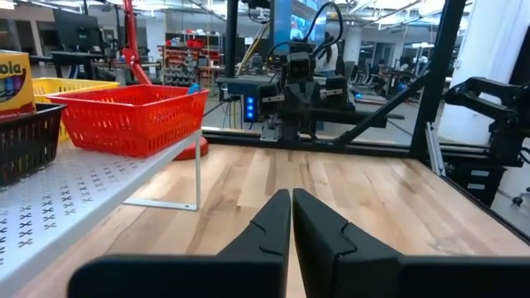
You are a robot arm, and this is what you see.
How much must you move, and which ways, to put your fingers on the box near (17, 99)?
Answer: 0.202 m to the left, 0.023 m up and 0.108 m forward.
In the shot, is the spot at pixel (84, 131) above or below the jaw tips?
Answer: Above.
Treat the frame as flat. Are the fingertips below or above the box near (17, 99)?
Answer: Below.
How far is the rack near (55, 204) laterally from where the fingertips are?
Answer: 0.162 m to the left.
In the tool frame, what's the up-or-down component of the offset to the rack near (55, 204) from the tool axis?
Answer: 0.045 m down.
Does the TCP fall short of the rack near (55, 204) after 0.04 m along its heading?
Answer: Yes.
